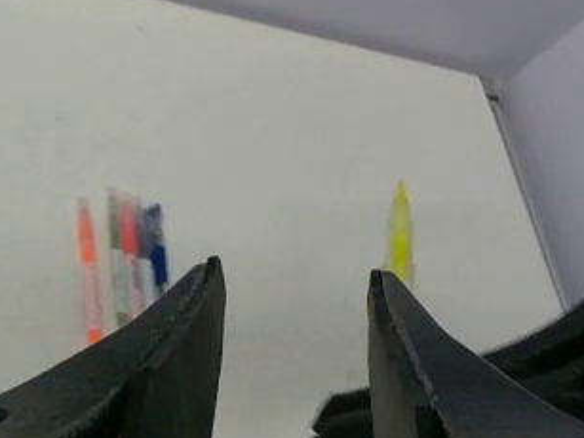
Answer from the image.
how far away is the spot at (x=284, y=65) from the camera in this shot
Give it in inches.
I'd say 29.0 in.
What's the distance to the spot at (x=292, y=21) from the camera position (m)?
Maybe 0.766 m.
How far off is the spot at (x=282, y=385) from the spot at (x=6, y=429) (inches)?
I'd say 20.5 in.
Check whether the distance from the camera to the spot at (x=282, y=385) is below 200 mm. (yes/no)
No
